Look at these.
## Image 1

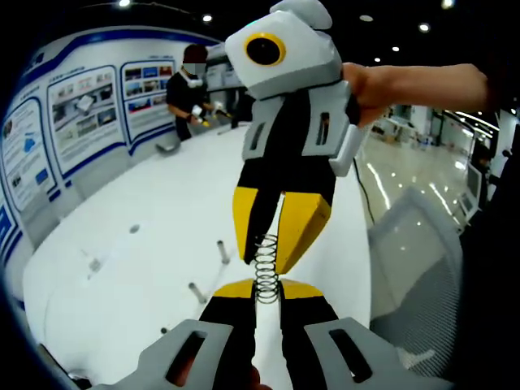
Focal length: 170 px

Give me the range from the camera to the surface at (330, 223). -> 40.1 centimetres
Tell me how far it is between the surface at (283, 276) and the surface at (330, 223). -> 18.7 centimetres
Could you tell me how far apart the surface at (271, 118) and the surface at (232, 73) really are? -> 268.3 centimetres
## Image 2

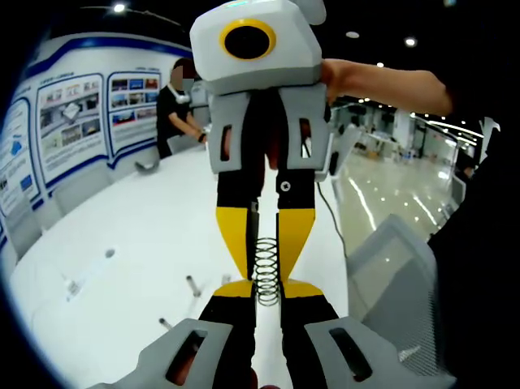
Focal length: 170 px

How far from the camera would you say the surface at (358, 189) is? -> 269.9 centimetres
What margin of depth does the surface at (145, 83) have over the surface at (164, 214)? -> 105.6 centimetres
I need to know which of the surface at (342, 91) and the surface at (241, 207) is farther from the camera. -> the surface at (342, 91)
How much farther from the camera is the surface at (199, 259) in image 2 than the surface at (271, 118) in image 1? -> 24.2 centimetres
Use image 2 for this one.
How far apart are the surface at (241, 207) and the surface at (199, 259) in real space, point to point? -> 32.6 centimetres
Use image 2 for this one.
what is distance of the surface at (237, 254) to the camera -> 9.8 centimetres
